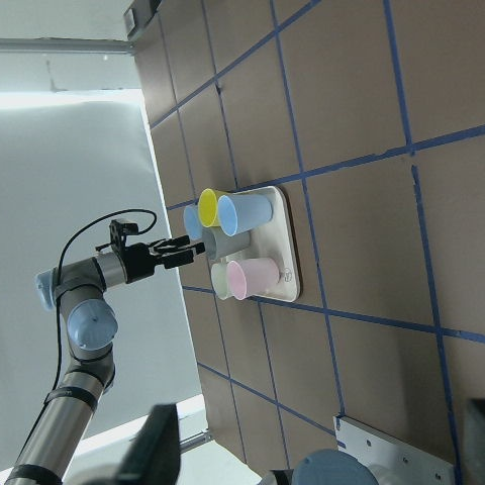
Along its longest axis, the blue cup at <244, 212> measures 10.1 cm.
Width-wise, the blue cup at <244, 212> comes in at 6.9 cm.
